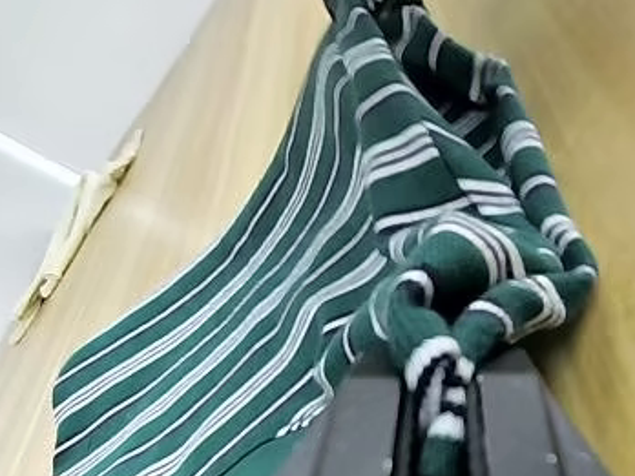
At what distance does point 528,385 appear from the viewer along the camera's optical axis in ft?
0.233

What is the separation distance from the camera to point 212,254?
29.0 centimetres

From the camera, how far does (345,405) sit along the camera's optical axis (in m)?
0.073

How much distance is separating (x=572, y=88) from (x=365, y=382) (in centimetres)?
11.4

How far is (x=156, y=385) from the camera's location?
252 millimetres

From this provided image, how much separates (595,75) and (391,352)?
0.107 meters

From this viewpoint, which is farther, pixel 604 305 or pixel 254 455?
pixel 254 455

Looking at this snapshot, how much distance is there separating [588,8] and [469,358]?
13.5 centimetres

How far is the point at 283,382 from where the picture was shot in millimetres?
170

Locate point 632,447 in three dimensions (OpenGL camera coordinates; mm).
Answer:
(55, -37, -86)

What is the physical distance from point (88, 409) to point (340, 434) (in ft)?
0.906

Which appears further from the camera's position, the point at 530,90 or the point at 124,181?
the point at 124,181

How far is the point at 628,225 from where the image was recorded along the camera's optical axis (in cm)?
11.0

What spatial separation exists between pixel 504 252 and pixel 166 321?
22.6cm

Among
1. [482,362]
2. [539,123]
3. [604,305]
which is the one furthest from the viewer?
[539,123]

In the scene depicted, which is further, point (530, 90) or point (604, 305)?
point (530, 90)

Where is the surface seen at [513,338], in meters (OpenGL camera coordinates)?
(0.032, -0.016, -0.086)

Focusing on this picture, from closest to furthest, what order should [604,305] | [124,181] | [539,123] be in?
[604,305] < [539,123] < [124,181]

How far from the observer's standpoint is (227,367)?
0.679 feet

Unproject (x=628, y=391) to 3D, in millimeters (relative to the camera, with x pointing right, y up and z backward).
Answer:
(57, -28, -92)

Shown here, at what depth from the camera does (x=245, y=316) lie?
224mm

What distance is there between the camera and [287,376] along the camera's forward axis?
6.71 inches

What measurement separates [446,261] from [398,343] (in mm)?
20
